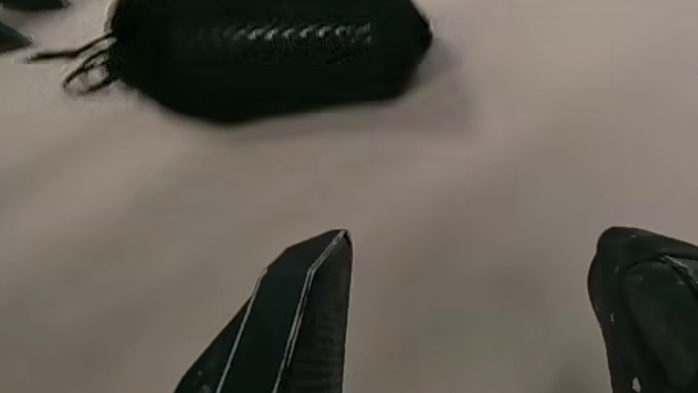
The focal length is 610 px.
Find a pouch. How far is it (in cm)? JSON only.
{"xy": [268, 34], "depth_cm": 22.5}
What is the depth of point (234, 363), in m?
0.064
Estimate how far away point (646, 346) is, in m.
0.073
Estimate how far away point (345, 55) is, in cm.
22.7
